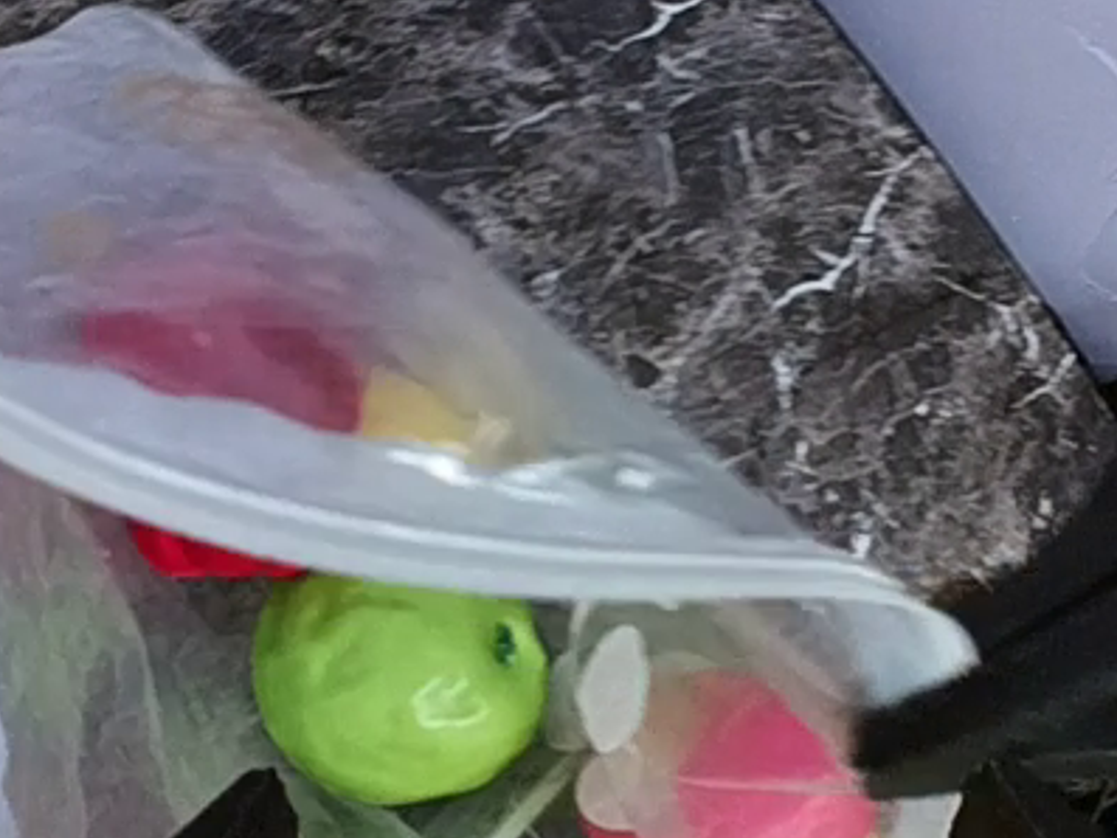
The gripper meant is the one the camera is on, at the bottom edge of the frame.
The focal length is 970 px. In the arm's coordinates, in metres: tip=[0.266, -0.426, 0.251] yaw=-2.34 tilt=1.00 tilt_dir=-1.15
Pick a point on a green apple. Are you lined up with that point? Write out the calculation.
Green apple: at (403, 687)
Going straight down, the gripper lands at: (311, 780)
Offset right in the image ≈ 0.017 m
Offset up in the image ≈ 0.025 m
Image right, in the arm's axes = (cos(yaw), sin(yaw)) = (cos(-2.34), sin(-2.34)) = (-0.696, -0.718)
Image up, in the arm's axes = (-sin(yaw), cos(yaw)) = (0.718, -0.696)
Move = offset right × image right + offset up × image up = 0.017 × (-0.696, -0.718) + 0.025 × (0.718, -0.696) = (0.006, -0.030) m
Target = tip + move = (0.266, -0.426) + (0.006, -0.030) = (0.272, -0.456) m
Distance to move = √(0.006² + (-0.030)²) = 0.031 m
Lined up (within 0.02 m)? 0.031 ≥ 0.02, so no
